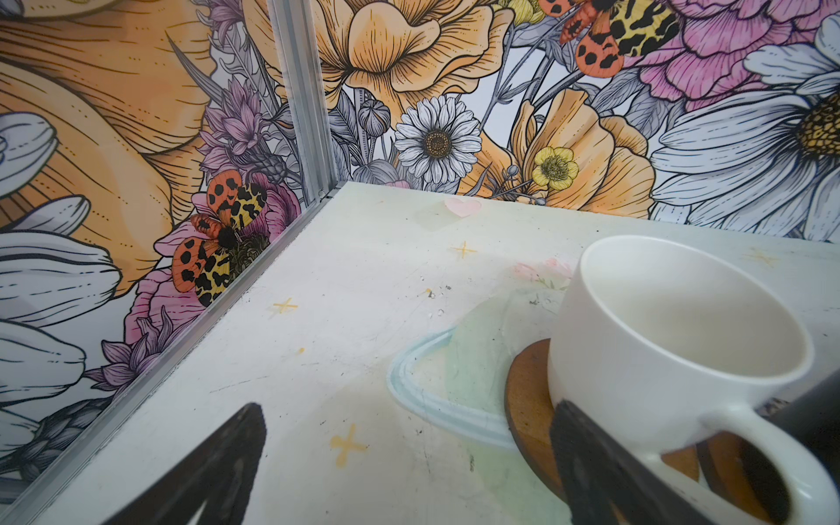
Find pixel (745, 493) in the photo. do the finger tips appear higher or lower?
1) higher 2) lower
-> 1
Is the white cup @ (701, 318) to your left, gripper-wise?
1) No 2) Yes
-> 1
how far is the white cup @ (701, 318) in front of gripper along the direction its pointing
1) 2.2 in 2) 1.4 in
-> 1
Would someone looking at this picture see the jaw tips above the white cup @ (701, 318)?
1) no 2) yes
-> 1
